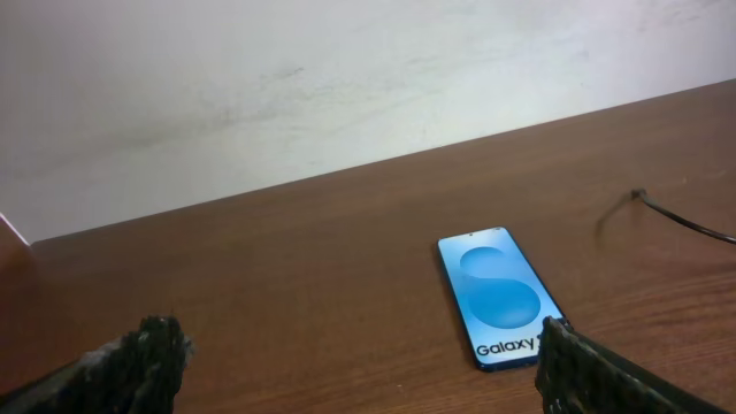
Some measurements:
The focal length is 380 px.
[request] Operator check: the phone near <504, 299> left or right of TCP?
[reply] Right.
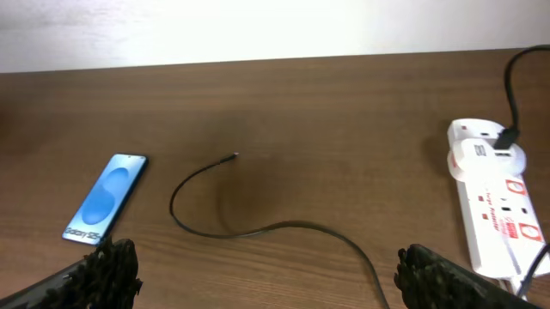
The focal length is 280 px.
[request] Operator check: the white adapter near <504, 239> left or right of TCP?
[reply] Right.
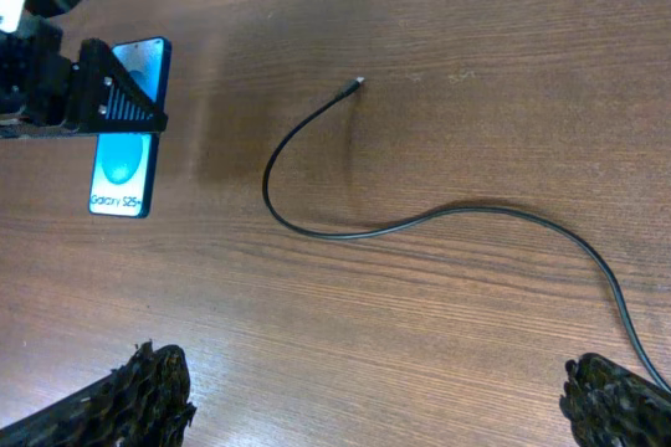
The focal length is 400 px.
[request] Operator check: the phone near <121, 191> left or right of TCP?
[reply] Left.
